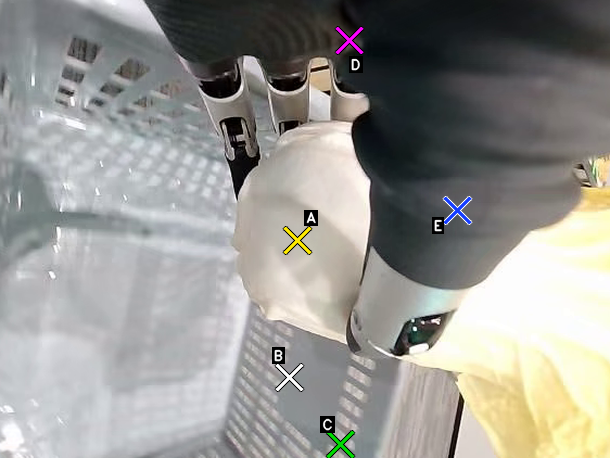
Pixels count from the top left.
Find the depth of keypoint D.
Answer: It's about 6.2 cm away.
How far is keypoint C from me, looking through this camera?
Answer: 27.9 cm, roughly.
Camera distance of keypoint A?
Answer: 12.6 cm or so.
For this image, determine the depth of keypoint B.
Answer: Around 34.2 cm.
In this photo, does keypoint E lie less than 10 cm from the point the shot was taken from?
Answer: yes
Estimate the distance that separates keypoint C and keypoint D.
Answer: Close to 31.1 cm.
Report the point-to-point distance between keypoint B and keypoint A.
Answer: Roughly 26.4 cm in a straight line.
